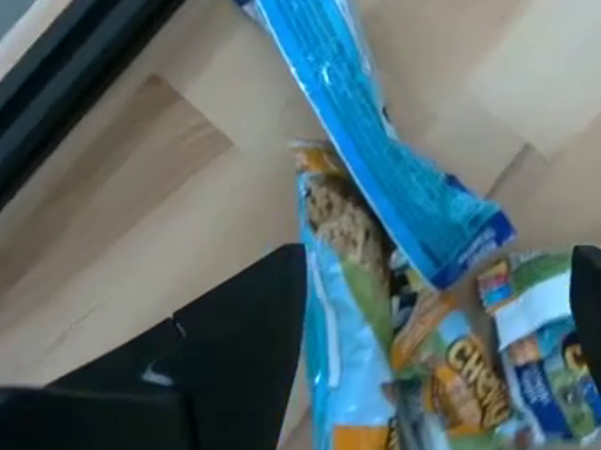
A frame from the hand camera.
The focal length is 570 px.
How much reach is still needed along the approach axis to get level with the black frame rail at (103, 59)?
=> The black frame rail at (103, 59): 9.7 cm.
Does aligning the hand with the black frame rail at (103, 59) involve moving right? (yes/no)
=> No.
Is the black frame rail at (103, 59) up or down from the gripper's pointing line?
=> The gripper should go up.
